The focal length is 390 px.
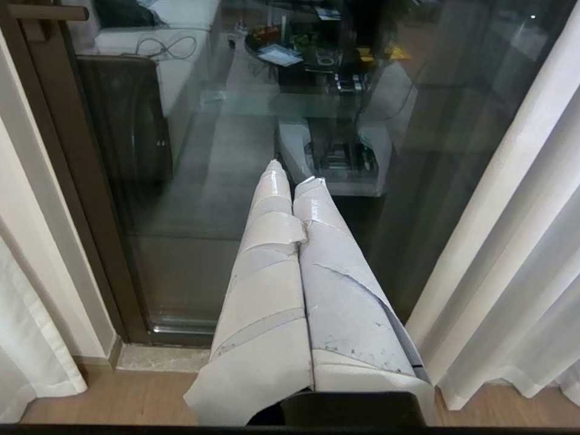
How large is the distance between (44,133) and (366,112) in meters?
0.629

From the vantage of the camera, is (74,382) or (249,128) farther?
(74,382)

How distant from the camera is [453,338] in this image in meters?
0.910

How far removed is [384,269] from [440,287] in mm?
246

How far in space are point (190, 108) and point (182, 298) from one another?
0.636m

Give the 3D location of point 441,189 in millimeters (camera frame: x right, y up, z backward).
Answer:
(320, 59, -858)

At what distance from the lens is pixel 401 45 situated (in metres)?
0.655

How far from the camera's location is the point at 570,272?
762 mm

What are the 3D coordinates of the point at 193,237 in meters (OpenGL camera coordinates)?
(-0.243, -0.052, -0.969)

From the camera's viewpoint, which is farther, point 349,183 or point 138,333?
point 138,333

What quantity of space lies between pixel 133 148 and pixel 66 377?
74.5 cm

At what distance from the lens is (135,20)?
2.029 feet

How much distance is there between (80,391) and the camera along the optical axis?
115.5 cm

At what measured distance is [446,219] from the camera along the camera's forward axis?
906 mm

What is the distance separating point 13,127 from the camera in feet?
2.135

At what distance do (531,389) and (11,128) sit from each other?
149.6 centimetres

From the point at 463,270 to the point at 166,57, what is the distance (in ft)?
2.222

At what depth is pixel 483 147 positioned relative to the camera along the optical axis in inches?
30.76

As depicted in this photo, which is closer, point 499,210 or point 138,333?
point 499,210

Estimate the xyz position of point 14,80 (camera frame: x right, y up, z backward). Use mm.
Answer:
(-489, 245, -652)

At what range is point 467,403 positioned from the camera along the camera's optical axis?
1.184m

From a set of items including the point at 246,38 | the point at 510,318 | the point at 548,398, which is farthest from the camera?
the point at 548,398

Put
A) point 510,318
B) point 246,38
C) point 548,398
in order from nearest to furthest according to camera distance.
point 246,38 < point 510,318 < point 548,398
